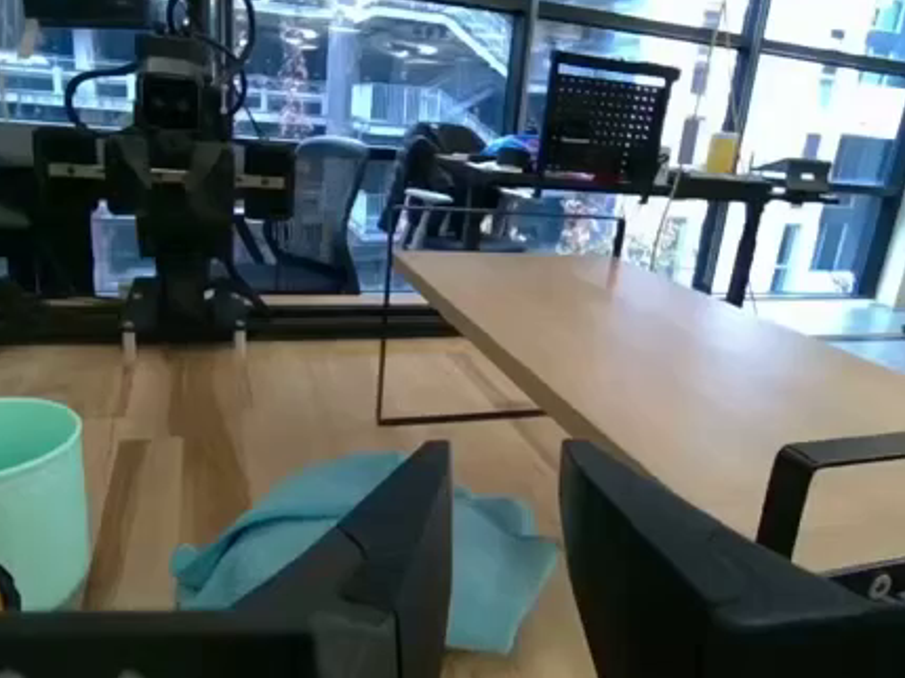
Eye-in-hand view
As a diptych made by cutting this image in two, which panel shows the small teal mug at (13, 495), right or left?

left

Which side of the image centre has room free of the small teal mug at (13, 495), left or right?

right

